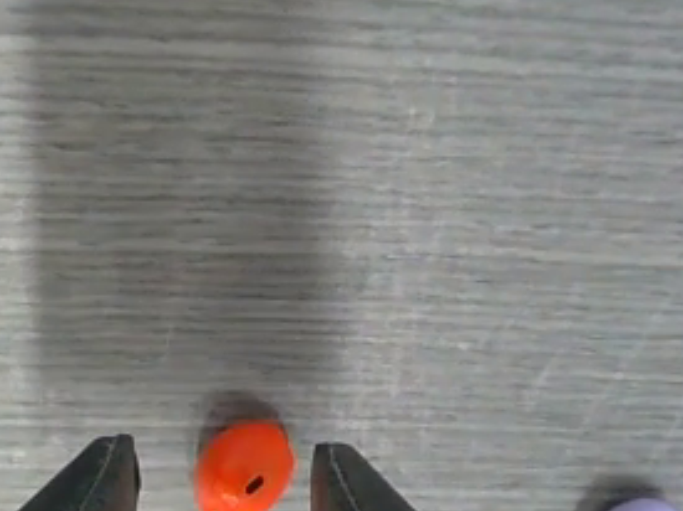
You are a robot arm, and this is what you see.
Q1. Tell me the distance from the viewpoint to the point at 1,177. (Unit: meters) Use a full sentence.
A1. The distance from the camera to the point at 1,177 is 0.144 meters.

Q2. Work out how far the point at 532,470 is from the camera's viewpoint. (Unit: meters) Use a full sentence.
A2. The point at 532,470 has a depth from the camera of 0.176 meters.

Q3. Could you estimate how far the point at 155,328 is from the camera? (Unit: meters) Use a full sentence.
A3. The point at 155,328 appears at a camera distance of 0.156 meters.

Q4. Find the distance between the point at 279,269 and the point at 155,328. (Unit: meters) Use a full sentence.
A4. As the crow flies, the point at 279,269 to the point at 155,328 is 0.022 meters.

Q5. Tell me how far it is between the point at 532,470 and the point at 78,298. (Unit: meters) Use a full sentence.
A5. The actual distance between the point at 532,470 and the point at 78,298 is close to 0.085 meters.

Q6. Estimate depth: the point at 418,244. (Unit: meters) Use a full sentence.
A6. From the lens, the point at 418,244 is about 0.158 meters away.

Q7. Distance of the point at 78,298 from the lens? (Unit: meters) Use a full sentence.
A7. Along the camera's viewing axis, the point at 78,298 is 0.153 meters out.

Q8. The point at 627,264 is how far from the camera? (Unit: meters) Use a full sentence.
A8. The distance from the camera to the point at 627,264 comes out to 0.164 meters.

